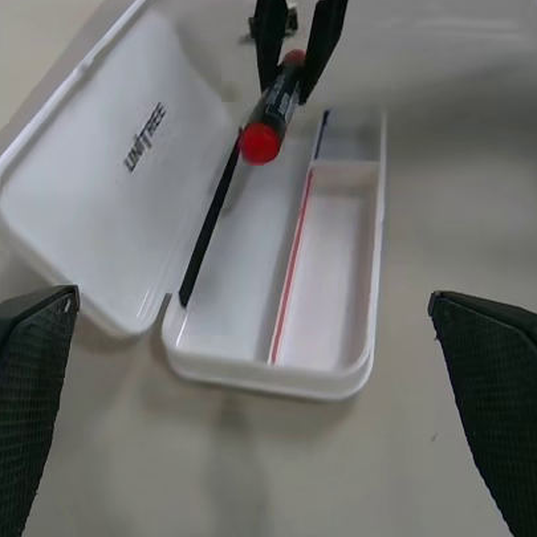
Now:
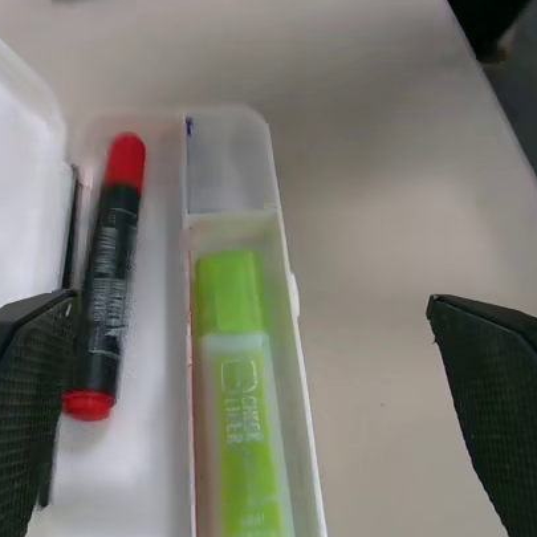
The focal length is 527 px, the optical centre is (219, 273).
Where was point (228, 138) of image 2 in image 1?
[352, 126]
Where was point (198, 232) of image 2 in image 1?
[318, 174]
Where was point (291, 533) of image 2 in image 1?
[346, 353]
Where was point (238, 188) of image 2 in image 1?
[352, 155]
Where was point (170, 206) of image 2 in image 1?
[300, 164]
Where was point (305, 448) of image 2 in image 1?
[368, 307]
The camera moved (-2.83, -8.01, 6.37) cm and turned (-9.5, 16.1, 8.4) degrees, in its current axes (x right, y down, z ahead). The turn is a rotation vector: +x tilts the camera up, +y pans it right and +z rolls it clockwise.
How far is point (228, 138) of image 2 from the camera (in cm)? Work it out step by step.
Same point in image 1: (352, 126)
Lens distortion: small
With the camera's turn undone = (352, 126) rotated by (9.5, -16.1, -8.4) degrees = (175, 23)
Disparity in y = 23 - 138 = -115 px
Pixels from centre = 23 - 273 = -250 px
Depth = (focal length * move down - pixels from centre * move ahead) / disparity = (527 * (-8.01) - (-250) * 6.37) / (-115) = (-4221.27 - (-1592.5)) / (-115) = -2628.77 / (-115) = 22.9 cm
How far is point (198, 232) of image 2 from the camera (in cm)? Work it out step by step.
Same point in image 1: (318, 174)
Lens distortion: small
With the camera's turn undone = (318, 174) rotated by (9.5, -16.1, -8.4) degrees = (147, 78)
Disparity in y = 78 - 232 = -154 px
Pixels from centre = 78 - 273 = -195 px
Depth = (focal length * move down - pixels from centre * move ahead) / disparity = (527 * (-8.01) - (-195) * 6.37) / (-154) = (-4221.27 - (-1242.15)) / (-154) = -2979.12 / (-154) = 19.3 cm
